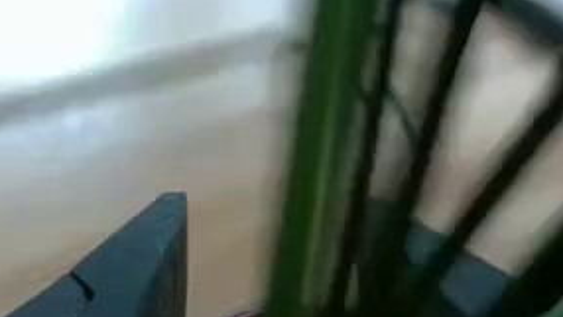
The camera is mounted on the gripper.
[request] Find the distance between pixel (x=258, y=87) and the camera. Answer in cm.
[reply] Around 56 cm
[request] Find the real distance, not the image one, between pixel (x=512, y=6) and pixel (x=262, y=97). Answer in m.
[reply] Around 0.36 m
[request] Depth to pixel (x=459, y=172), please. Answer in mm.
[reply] Around 529 mm
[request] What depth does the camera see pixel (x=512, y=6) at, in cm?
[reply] Around 75 cm
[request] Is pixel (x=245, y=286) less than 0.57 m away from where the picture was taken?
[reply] Yep
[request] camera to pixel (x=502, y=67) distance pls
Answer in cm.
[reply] Around 66 cm
